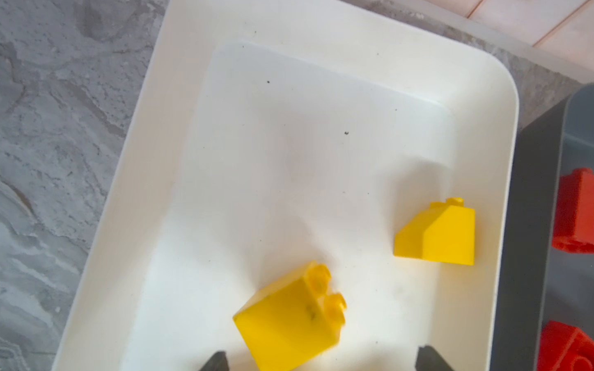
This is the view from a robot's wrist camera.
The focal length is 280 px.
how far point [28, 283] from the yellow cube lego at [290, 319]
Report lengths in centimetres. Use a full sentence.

The 3D distance between point [28, 283] and the yellow cube lego at [290, 319] comes to 14.1 centimetres.

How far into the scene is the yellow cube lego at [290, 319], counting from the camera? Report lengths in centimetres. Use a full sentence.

Along the camera's viewing axis, the yellow cube lego at [290, 319] is 12.5 centimetres out.

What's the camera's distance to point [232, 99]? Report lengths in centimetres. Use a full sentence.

The range from the camera to point [232, 99] is 17.8 centimetres.

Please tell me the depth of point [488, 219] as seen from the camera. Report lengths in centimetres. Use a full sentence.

The depth of point [488, 219] is 14.0 centimetres.

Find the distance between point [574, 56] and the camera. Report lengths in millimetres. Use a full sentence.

In camera coordinates, point [574, 56] has a depth of 226 millimetres.

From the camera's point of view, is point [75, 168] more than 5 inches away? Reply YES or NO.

YES.

